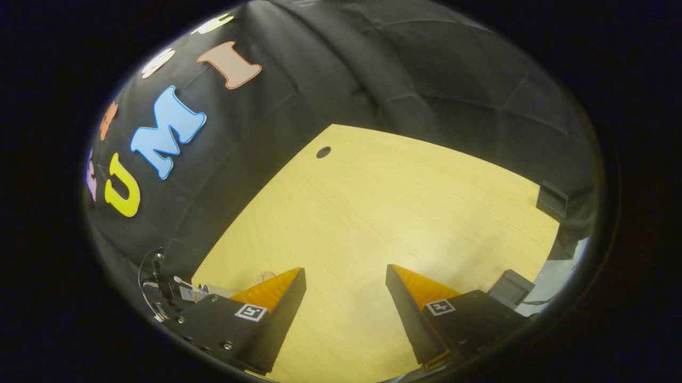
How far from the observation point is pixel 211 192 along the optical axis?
60.9 centimetres

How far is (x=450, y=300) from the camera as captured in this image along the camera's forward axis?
0.223 ft

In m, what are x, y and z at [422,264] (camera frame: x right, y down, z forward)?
(0.122, 0.117, 0.219)

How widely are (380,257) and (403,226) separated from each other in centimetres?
7.2

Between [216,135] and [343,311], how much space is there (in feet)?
2.525

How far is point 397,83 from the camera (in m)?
0.539

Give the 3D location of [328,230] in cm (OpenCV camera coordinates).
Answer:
(-2.8, 8.3, 35.4)

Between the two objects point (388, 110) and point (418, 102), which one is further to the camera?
point (388, 110)

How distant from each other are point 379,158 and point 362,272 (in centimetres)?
30.7

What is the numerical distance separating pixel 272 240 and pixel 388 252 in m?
0.317

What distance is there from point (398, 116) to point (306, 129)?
43.9 centimetres

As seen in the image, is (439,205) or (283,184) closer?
(439,205)

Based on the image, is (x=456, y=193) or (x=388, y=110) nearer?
(x=456, y=193)

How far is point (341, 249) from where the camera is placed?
0.308m

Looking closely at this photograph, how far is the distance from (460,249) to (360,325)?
20.3 cm

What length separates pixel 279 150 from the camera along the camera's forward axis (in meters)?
0.715

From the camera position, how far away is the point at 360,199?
0.366 m

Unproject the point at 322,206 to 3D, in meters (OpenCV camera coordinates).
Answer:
(-0.046, 0.030, 0.413)

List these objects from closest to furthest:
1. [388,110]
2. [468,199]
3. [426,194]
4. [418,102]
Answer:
[468,199] < [426,194] < [418,102] < [388,110]

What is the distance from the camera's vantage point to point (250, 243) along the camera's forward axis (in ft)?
1.551

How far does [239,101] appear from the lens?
49.9 cm

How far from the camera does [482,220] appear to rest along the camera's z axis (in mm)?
201

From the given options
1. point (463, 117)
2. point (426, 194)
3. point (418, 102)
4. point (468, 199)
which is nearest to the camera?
point (468, 199)
